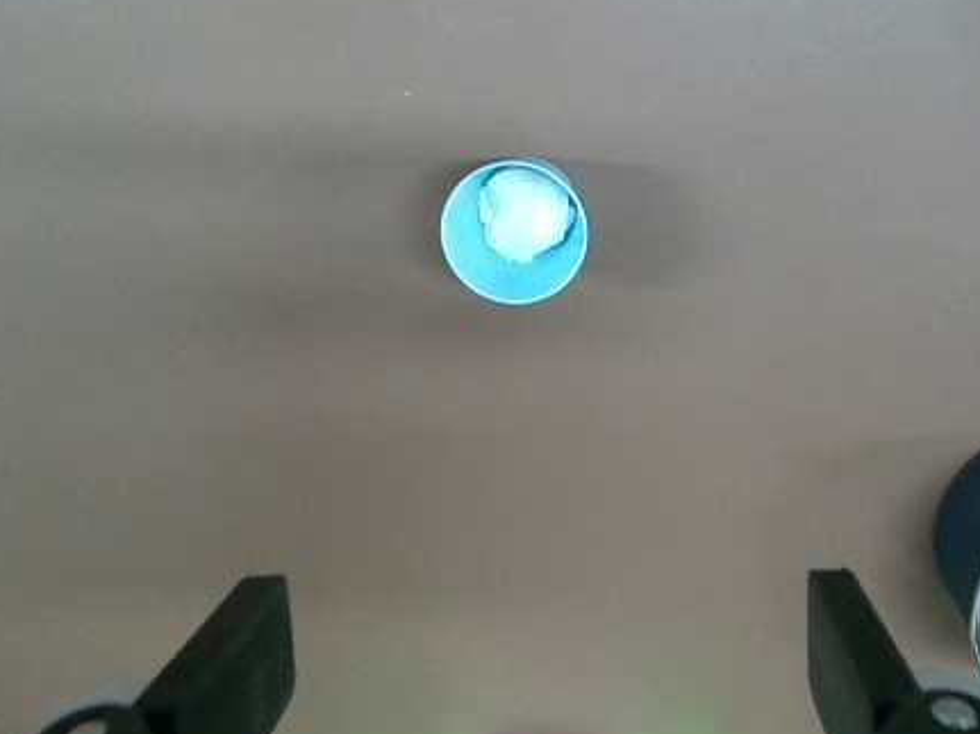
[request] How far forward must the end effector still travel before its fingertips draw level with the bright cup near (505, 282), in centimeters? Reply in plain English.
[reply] The fingertips would draw level with the bright cup near (505, 282) after a forward move of 35.6 centimeters.
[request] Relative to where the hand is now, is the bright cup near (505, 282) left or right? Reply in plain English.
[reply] In this image, the bright cup near (505, 282) sits on the gripper's left.
